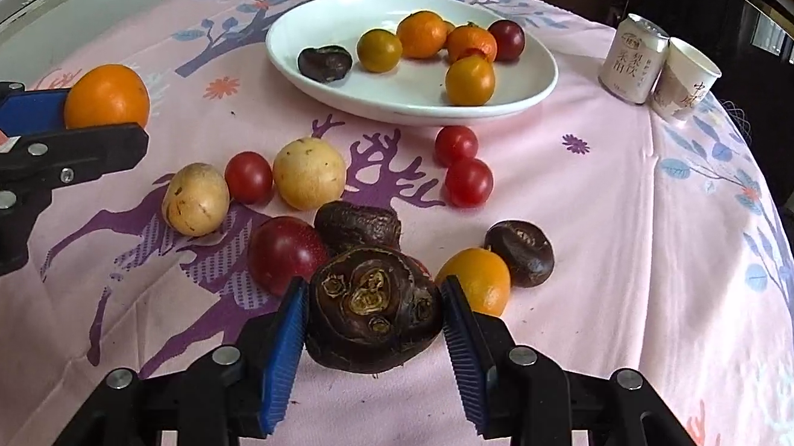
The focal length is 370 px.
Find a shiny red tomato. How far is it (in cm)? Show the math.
Position in the image: (469, 182)
Endpoints: (469, 158), (469, 207)
Size in pixels = 207 - 158 = 49 px
Real size ≈ 2.9 cm
Distance from the camera = focal length · real size / size in pixels = 370 · 2.9 / 49 = 21.9 cm
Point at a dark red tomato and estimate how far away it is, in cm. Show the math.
Position in the image: (248, 174)
Endpoints: (243, 152), (254, 204)
Size in pixels = √((254 - 243)² + (204 - 152)²) = 53 px
Real size ≈ 3.0 cm
Distance from the camera = focal length · real size / size in pixels = 370 · 3.0 / 53 = 20.9 cm
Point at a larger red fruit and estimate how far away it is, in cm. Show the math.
Position in the image: (284, 248)
Endpoints: (249, 272), (318, 234)
Size in pixels = √((318 - 249)² + (272 - 234)²) = 79 px
Real size ≈ 3.7 cm
Distance from the camera = focal length · real size / size in pixels = 370 · 3.7 / 79 = 17.3 cm
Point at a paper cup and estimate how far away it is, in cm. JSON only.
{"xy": [676, 92], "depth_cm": 29.3}
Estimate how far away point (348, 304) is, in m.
0.105
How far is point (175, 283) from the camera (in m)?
0.173
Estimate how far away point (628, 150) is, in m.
0.275
